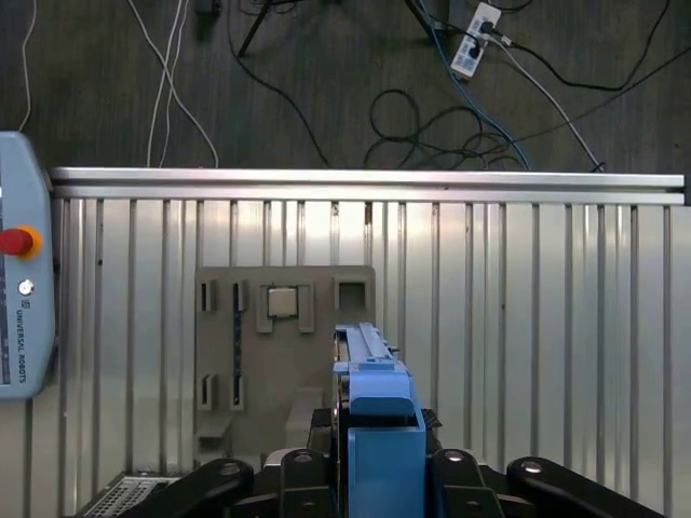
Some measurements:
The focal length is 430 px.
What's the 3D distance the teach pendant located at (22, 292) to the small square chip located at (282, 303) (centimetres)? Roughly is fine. Roughly 28 cm
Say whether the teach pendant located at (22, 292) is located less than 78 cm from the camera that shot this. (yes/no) Yes
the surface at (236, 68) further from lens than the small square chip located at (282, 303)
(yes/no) Yes
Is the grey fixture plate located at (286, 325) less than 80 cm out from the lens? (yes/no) Yes
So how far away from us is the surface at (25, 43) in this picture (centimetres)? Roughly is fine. Roughly 136 cm
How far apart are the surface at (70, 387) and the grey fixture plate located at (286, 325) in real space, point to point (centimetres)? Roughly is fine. Roughly 27 cm
